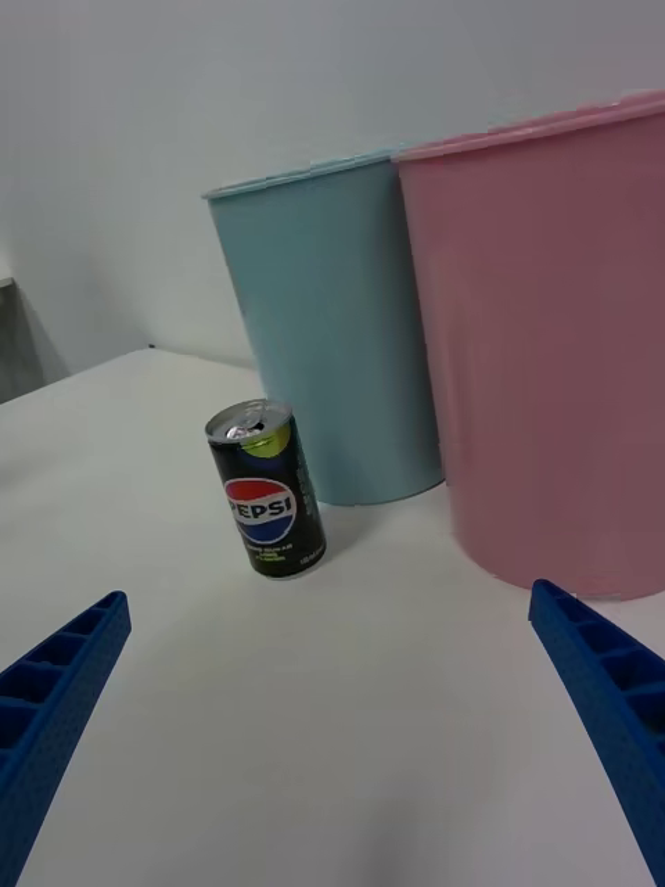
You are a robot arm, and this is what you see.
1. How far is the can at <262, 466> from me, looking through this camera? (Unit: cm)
30.7
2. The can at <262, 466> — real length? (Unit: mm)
112
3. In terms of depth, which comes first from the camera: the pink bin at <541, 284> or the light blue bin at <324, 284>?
pink bin
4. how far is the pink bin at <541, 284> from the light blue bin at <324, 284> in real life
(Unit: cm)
14.3
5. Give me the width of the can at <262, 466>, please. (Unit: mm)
50
